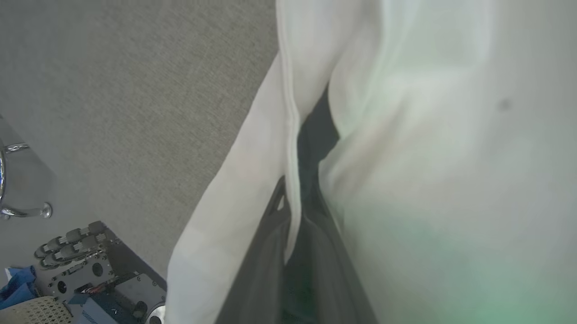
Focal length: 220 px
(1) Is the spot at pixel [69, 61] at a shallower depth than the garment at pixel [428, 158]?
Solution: No
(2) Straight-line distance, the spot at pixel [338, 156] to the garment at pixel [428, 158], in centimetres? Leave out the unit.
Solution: 4.1
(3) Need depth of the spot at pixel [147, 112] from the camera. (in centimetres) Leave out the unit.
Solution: 12.9
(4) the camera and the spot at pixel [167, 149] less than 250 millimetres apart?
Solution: Yes
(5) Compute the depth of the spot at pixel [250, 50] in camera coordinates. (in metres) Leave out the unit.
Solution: 0.111
